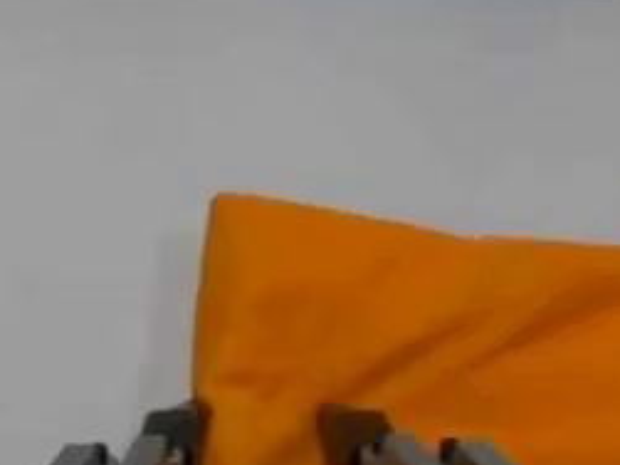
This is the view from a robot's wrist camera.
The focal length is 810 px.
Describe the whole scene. A piece of bright orange cloth with soft creases lies on a plain light grey surface, running out of view at the right and bottom. The blurry dark and grey fingers of a gripper show along the bottom edge, close to the cloth. Nothing else stands out in the view.
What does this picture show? A blurry close-up shows a piece of orange fabric on a plain pale grey surface, with the dark and grey tips of a gripper at the bottom edge.
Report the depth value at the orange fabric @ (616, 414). The camera sees the orange fabric @ (616, 414) at a depth of 263 mm.
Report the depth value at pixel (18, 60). The distance from the camera to pixel (18, 60) comes out to 377 mm.
